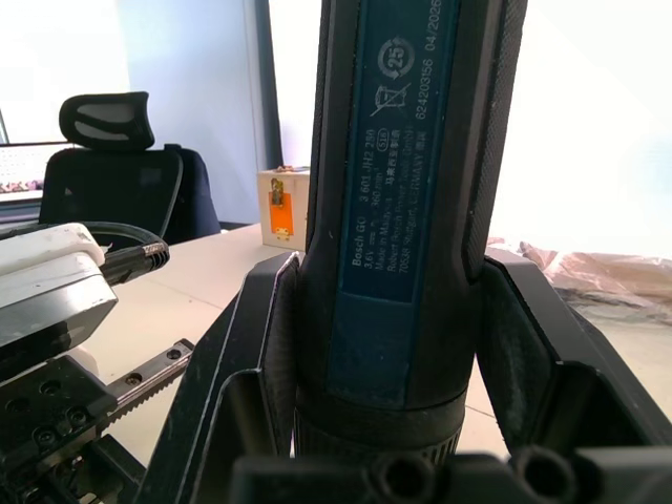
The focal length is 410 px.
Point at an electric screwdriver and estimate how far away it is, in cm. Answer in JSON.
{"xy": [416, 74], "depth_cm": 6.5}
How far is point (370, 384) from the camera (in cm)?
7.9
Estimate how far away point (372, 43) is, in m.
0.067
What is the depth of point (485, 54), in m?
0.064
